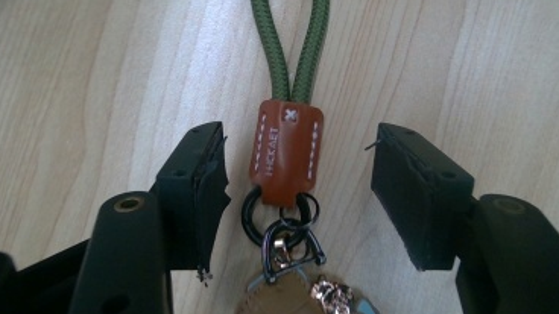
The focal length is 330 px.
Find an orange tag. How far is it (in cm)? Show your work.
Location: (283, 170)
Edges: (278, 205), (292, 102)
Apparent size = sqrt((292 - 278)**2 + (205 - 102)**2) = 104 px
Physical size ~ 3.9 cm
Distance = focal length * physical size / apparent size = 330 * 3.9 / 104 = 12.4 cm
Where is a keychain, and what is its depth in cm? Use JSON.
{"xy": [293, 304], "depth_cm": 12.4}
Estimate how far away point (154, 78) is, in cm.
13.4
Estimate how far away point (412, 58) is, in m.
0.14
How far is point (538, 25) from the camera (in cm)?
14.1
